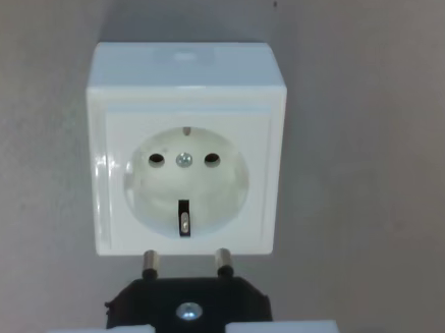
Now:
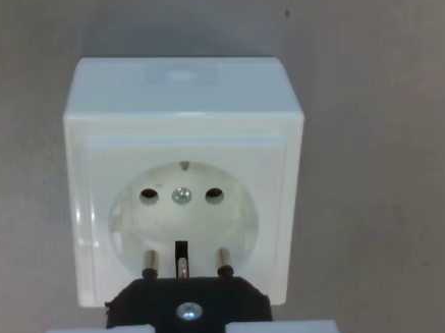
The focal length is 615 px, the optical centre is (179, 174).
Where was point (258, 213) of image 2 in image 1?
[248, 173]
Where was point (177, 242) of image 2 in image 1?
[180, 201]
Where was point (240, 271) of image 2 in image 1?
[234, 223]
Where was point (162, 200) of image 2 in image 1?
[167, 163]
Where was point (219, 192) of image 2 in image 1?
[216, 157]
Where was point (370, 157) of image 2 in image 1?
[349, 131]
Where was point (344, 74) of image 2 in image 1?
[326, 58]
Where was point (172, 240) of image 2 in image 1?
[176, 199]
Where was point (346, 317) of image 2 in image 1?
[329, 275]
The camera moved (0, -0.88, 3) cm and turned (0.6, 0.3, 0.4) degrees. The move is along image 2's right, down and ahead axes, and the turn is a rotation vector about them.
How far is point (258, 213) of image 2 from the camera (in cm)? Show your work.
Match in image 1: (248, 173)
Lens distortion: small
With the camera's turn undone = (248, 173) rotated by (-0.6, -0.3, -0.4) degrees = (245, 179)
Parallax in y = 179 - 213 = -34 px
Pixels from centre = 179 - 174 = 5 px
Depth = (focal length * move down - pixels from centre * move ahead) / parallax = (615 * (-0.88) - 5 * 3) / (-34) = (-541.2 - 15) / (-34) = -556.2 / (-34) = 16.4 cm
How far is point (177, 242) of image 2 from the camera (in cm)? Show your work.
Match in image 1: (180, 201)
Lens distortion: small
With the camera's turn undone = (180, 201) rotated by (-0.6, -0.3, -0.4) degrees = (177, 207)
Parallax in y = 207 - 242 = -35 px
Pixels from centre = 207 - 174 = 33 px
Depth = (focal length * move down - pixels from centre * move ahead) / parallax = (615 * (-0.88) - 33 * 3) / (-35) = (-541.2 - 99) / (-35) = -640.2 / (-35) = 18.3 cm
